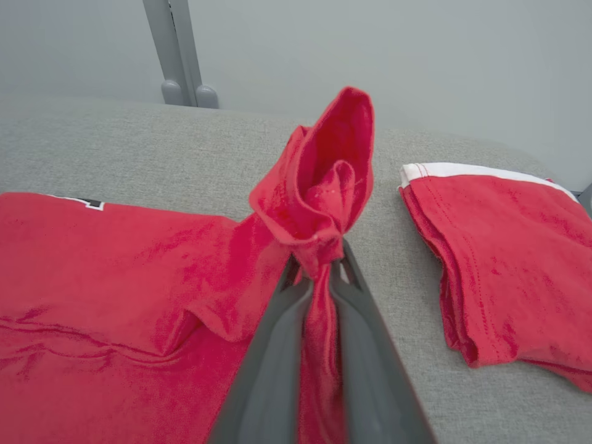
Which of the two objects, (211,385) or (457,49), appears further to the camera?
(457,49)

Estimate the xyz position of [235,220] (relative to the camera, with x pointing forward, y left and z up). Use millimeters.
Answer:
(226, 44, 1)

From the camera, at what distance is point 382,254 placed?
0.720 ft

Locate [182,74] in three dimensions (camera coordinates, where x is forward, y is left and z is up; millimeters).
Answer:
(593, 219, 287)

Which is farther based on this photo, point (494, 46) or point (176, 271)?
point (494, 46)

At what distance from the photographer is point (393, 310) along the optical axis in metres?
0.194

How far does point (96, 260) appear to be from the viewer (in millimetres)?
183

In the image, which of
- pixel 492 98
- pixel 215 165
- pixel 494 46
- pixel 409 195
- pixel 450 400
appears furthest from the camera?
pixel 492 98

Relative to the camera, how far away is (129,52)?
568 mm

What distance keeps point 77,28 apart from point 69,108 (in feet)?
1.164

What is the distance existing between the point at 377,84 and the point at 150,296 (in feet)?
1.840

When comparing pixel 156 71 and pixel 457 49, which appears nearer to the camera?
pixel 457 49

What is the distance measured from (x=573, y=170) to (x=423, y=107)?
0.447 meters

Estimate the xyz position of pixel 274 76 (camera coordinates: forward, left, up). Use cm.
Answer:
(57.9, 4.0, 27.7)

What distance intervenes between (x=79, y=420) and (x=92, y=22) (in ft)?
2.114

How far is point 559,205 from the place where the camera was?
8.82 inches

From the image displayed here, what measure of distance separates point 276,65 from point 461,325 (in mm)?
539

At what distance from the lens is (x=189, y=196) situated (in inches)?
9.36

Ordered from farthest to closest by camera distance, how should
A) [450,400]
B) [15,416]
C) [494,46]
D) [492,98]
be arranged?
[492,98], [494,46], [450,400], [15,416]

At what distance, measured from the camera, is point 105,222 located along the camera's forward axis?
202 mm

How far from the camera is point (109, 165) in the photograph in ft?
0.829

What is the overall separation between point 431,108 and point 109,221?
2.012 feet

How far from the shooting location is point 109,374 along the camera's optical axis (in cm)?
15.1
